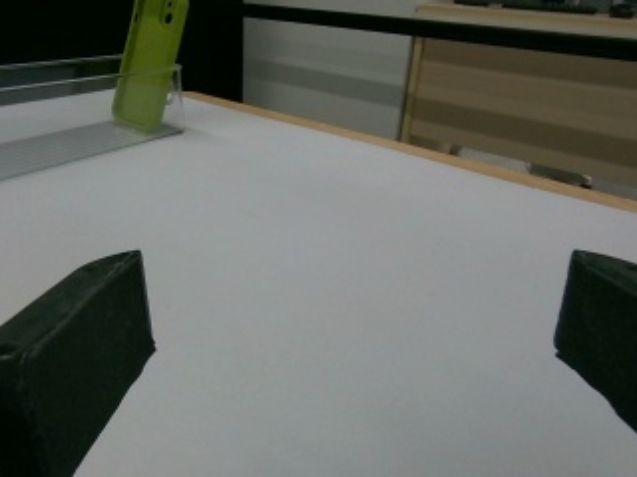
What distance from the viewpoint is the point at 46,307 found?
68 mm

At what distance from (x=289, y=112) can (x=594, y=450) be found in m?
1.77

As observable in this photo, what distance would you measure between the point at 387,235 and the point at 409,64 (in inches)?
51.99

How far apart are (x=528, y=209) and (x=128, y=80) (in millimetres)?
396

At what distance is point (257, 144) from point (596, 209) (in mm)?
336

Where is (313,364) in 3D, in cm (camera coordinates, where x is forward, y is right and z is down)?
(20.9, -0.2, 6.1)

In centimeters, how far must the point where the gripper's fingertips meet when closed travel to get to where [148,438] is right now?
12.0

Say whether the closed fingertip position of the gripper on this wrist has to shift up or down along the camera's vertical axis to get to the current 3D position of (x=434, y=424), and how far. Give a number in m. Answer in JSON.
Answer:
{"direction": "down", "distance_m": 0.072}

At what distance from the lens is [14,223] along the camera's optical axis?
12.07 inches

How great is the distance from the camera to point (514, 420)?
0.19 metres

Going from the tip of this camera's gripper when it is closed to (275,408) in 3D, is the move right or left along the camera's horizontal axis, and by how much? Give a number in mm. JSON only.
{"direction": "left", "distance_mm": 26}

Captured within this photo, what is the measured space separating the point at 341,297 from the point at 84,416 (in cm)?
19.2

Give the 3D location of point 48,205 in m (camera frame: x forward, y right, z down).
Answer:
(0.332, -0.210, -0.026)

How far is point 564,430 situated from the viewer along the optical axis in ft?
0.60

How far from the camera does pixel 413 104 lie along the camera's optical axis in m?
1.55

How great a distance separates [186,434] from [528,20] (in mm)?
1431

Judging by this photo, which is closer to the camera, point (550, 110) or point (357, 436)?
point (357, 436)

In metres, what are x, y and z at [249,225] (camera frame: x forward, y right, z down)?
(0.322, -0.051, -0.010)

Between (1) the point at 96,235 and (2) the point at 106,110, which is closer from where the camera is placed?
(1) the point at 96,235

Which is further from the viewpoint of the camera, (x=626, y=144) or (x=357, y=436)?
(x=626, y=144)

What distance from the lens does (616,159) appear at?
1.27 metres

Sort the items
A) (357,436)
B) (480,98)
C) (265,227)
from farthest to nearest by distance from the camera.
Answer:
(480,98) → (265,227) → (357,436)

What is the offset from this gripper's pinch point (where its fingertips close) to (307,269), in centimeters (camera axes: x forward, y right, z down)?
(16.5, -1.5, 1.3)

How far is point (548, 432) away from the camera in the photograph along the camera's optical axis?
0.18 metres

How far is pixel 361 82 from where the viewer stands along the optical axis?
1580 millimetres

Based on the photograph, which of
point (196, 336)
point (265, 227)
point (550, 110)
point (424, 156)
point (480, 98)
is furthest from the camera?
point (480, 98)

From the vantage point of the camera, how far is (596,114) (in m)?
1.25
